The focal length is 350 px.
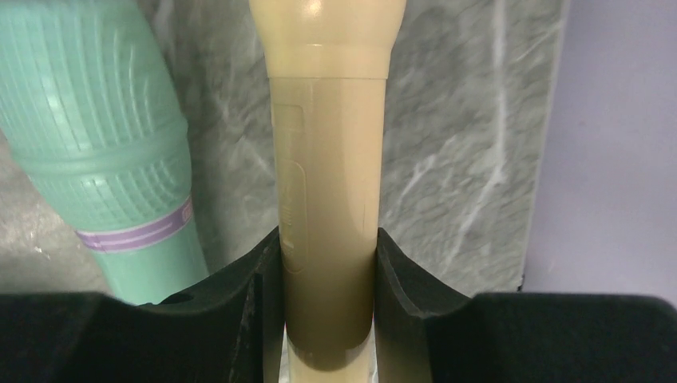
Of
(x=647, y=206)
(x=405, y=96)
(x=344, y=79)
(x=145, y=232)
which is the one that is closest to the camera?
(x=344, y=79)

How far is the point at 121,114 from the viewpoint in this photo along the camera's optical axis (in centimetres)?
8.8

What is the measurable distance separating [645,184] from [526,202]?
63 mm

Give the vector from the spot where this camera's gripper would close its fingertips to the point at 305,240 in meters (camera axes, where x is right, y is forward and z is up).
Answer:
(-0.006, -0.050, 0.004)

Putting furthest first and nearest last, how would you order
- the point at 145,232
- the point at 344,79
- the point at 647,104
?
the point at 647,104, the point at 145,232, the point at 344,79

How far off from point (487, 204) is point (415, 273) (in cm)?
14.3

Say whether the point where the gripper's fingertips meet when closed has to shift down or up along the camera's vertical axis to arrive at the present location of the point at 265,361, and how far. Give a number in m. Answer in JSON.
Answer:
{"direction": "down", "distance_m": 0.030}

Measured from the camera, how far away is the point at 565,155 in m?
0.23

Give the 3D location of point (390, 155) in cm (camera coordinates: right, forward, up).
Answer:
(2.3, 17.4, 1.7)

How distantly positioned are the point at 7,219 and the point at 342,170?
0.425 ft

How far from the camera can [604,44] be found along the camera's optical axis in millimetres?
191

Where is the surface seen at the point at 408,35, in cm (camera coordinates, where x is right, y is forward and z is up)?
(2.7, 14.9, 6.7)

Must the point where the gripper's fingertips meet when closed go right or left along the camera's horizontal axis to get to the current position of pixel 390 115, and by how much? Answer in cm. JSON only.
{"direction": "right", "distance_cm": 2.7}

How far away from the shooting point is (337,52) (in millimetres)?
80

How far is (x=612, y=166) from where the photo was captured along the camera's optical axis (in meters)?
0.21

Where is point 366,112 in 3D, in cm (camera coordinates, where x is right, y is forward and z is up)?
(0.6, 8.9, 2.0)

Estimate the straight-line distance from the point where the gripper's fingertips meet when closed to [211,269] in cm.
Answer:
6.4

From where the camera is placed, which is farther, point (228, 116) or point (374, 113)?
point (228, 116)

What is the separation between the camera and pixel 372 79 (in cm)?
8.7

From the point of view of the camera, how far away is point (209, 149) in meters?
0.14

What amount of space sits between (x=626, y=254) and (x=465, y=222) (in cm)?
11.3

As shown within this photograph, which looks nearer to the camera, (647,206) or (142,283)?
(142,283)

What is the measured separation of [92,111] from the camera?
84 mm

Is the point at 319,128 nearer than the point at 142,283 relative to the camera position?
Yes

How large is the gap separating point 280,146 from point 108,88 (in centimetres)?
4.4

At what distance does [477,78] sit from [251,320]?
15.2cm

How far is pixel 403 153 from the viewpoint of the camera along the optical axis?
17.6 cm
